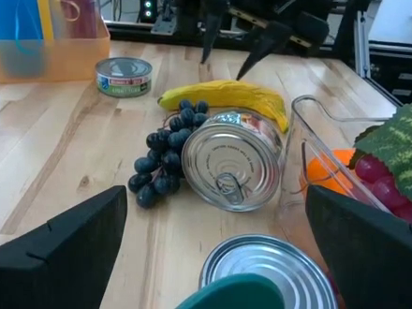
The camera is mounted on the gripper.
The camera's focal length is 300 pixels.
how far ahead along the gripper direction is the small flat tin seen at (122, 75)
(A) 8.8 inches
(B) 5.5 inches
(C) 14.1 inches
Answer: C
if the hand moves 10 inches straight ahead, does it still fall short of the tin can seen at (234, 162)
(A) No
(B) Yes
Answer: A
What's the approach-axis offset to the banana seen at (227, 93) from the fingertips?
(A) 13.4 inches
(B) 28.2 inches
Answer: A
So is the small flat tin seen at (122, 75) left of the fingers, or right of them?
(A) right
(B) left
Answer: B
